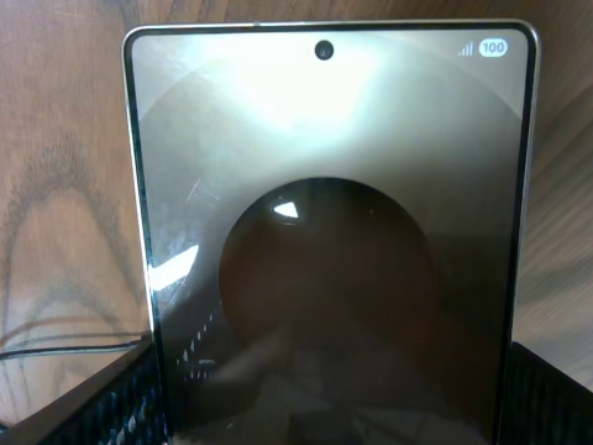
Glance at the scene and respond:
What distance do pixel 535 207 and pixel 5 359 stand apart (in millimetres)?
385

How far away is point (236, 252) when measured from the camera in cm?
9.1

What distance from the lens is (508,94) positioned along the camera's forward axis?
0.245 feet

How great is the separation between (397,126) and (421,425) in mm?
72

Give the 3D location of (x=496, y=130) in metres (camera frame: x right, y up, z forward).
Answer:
(0.040, 0.019, 0.077)

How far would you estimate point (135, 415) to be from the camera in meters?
0.088

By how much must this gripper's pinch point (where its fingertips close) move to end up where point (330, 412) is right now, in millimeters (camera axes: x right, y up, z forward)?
(-1, -12, 1)

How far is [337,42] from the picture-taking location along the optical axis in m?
0.078

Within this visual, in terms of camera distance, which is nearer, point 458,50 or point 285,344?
point 458,50

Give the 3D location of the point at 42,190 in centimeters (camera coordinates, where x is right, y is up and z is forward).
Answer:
(-12.7, 1.6, 21.5)

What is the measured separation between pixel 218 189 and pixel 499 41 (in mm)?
63

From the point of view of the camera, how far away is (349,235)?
8.8 centimetres

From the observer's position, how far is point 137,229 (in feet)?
0.763

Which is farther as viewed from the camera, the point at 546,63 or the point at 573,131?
the point at 573,131

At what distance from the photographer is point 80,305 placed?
0.277 m

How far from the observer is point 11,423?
1.290 feet

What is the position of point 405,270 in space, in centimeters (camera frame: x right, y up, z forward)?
(2.4, -1.1, 8.7)

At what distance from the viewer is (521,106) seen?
75 millimetres

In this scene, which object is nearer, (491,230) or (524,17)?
(491,230)

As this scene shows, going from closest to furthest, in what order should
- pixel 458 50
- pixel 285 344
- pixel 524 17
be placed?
1. pixel 458 50
2. pixel 285 344
3. pixel 524 17

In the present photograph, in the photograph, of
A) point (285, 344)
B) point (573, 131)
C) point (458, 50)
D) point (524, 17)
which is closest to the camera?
point (458, 50)

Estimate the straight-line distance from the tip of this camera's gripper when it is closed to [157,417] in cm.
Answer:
4.2

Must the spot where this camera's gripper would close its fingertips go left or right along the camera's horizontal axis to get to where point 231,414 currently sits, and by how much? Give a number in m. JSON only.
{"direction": "left", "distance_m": 0.024}

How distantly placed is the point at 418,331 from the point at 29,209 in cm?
21.6

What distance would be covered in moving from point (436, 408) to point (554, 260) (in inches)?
8.64

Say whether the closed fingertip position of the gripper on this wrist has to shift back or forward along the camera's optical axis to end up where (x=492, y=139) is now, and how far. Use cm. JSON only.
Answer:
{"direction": "back", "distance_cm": 1.7}

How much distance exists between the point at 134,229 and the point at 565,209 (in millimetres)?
253
